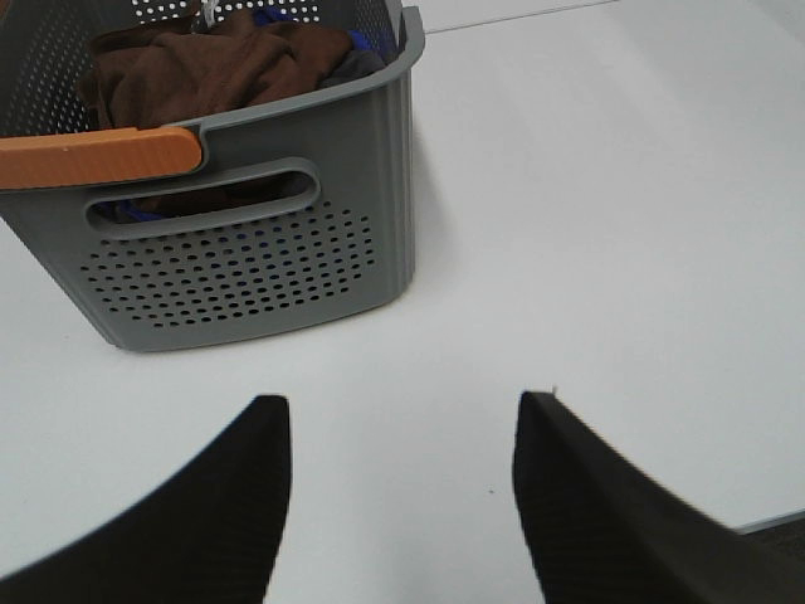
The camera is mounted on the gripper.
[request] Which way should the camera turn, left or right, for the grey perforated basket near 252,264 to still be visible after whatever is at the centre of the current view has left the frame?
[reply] Left.
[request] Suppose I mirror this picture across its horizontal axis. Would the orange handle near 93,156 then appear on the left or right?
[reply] Left.
